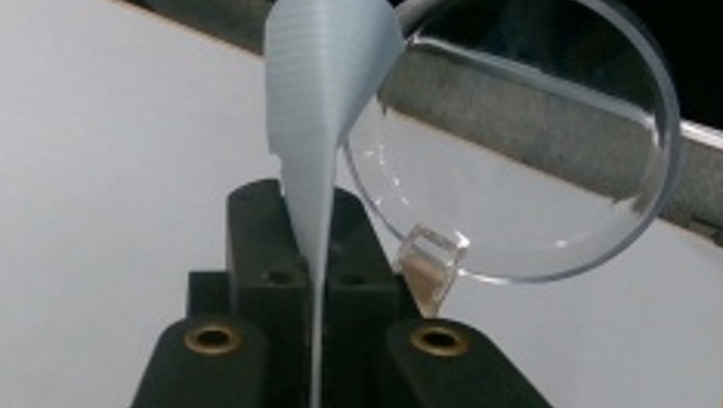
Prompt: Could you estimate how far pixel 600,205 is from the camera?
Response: 17.6 cm.

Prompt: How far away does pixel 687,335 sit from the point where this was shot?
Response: 34.2 cm.

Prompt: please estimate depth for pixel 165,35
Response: 40.9 cm.

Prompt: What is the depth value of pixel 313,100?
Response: 10.2 cm.

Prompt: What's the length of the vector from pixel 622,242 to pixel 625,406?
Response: 16.9 cm.

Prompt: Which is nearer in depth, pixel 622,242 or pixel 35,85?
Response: Pixel 622,242.

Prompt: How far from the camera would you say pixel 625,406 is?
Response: 30.8 cm.

